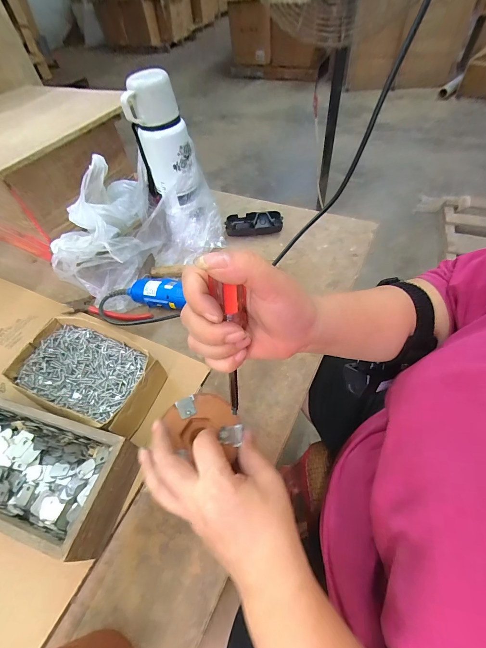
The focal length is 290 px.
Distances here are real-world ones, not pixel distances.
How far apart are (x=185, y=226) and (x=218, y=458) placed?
431 mm

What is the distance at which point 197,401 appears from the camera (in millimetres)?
279

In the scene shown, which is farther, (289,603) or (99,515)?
(99,515)

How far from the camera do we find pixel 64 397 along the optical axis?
35.6 cm

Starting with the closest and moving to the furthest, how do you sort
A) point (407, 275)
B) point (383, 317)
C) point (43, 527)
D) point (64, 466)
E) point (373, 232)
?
point (383, 317) → point (43, 527) → point (64, 466) → point (373, 232) → point (407, 275)

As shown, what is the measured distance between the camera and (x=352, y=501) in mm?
295

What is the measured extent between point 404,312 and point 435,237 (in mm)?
1630

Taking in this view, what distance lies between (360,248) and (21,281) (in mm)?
629

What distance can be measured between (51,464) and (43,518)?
0.178ft

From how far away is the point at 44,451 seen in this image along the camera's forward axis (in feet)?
1.070

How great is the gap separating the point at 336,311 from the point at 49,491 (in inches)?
13.00

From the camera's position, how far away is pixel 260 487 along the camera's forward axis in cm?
21.0

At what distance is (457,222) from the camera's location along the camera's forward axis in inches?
56.42

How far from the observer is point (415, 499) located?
7.02 inches

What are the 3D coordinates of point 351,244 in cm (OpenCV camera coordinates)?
(20.1, -14.7, 53.6)

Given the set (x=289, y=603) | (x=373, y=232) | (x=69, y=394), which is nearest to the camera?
(x=289, y=603)

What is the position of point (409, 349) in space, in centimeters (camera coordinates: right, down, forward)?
(14.8, 2.3, 25.9)

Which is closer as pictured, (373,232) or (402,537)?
(402,537)

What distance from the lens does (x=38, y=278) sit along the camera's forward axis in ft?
1.772

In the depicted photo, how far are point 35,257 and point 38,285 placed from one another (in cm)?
9.7

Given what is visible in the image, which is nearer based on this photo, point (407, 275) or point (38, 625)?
point (38, 625)

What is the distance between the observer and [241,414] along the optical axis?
369 mm

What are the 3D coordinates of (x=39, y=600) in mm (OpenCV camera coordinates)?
(-188, 254, 268)
